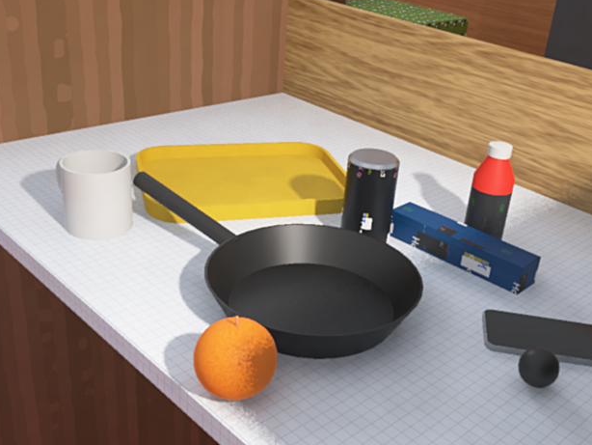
Is the phone at pixel 556,339 further away from the camera than the bottle at pixel 491,191? No.
I'd like the distance from the camera to the spot at 492,232. 94.9 cm.
Are the camera and the pan at pixel 304,280 separated by more than 180 cm? No.
Could you figure out which of the spot at 93,367 and the ball at pixel 538,367 is farther away? The spot at 93,367.
In this picture, how far from the camera is the spot at 12,92? 116.9 cm.
